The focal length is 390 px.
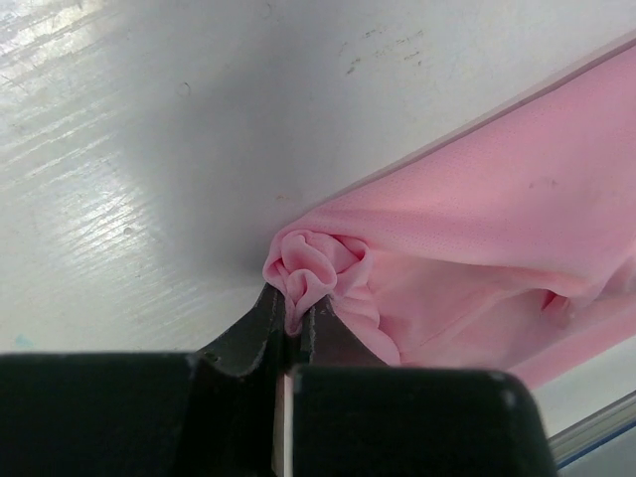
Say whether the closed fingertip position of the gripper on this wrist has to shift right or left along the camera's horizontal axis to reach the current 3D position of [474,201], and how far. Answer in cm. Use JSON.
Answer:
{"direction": "right", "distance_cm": 7.1}

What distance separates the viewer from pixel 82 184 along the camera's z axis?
0.113 m

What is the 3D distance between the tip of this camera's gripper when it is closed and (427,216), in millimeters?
57

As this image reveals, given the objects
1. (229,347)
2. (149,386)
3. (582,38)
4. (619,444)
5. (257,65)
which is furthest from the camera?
(619,444)

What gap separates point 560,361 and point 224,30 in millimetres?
292

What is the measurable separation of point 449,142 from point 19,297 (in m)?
0.159

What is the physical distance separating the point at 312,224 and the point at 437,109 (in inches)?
2.36

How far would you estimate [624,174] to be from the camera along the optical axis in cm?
17.4

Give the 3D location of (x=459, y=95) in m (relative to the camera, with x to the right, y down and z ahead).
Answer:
(0.050, -0.051, 0.136)

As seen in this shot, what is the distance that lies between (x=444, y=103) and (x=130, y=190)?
109mm

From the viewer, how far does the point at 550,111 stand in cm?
14.8

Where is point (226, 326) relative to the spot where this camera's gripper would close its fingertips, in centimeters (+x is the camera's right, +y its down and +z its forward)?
(-3.1, 1.8, 1.1)

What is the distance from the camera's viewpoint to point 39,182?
109 mm

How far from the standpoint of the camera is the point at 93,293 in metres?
0.133

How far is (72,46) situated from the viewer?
0.095 metres

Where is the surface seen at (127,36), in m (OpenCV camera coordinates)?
(-0.048, -0.052, 0.097)

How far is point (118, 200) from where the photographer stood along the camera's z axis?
0.119 m

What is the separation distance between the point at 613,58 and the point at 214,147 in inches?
6.00

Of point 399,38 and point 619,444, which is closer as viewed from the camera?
point 399,38

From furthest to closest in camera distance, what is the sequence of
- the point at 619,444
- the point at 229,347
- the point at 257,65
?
the point at 619,444
the point at 257,65
the point at 229,347

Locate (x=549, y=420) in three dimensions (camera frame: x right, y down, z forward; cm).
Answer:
(20.2, 15.6, 33.4)

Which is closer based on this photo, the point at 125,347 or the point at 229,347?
the point at 229,347

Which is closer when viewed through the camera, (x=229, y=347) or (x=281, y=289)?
(x=229, y=347)

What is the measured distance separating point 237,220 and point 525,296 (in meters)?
0.165

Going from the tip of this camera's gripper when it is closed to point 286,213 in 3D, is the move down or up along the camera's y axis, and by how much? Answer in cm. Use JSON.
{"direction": "up", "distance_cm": 2.8}

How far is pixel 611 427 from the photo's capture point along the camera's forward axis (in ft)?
1.296

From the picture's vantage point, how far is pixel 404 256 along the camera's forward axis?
165 millimetres
